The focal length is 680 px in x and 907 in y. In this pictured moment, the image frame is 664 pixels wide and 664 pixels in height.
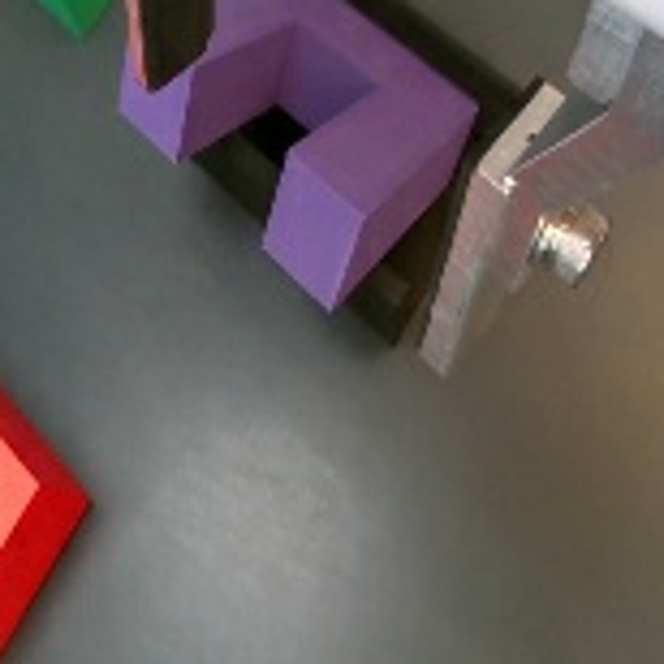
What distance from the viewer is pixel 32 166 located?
32.0cm

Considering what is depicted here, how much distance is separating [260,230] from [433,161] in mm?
91

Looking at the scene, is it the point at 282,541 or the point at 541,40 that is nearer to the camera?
the point at 282,541

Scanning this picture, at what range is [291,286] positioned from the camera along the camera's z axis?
301mm

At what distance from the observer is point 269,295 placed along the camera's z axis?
0.986ft

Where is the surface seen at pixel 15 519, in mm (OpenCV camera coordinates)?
(-114, 51, 232)

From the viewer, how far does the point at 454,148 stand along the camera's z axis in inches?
10.55

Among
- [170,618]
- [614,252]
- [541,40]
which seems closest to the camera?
[170,618]

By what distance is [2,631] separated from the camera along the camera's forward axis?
0.869 feet

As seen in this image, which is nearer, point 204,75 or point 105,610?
point 204,75

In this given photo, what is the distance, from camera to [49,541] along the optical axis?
0.263 m

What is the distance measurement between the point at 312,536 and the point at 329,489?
16mm

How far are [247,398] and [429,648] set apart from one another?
10.4cm

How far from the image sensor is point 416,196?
0.249m

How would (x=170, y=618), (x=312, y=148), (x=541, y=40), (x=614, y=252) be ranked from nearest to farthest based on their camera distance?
(x=312, y=148) → (x=170, y=618) → (x=614, y=252) → (x=541, y=40)

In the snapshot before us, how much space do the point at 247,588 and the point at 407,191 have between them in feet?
0.446

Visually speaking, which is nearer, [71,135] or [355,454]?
[355,454]

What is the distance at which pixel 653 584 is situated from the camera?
0.884ft

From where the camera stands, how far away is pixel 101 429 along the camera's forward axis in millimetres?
292

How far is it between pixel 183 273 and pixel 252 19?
0.095 m

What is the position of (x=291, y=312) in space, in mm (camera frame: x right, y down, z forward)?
(-19, -7, 299)

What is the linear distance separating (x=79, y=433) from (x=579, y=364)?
214 mm

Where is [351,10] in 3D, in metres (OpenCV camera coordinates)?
(0.008, -0.103, 0.290)
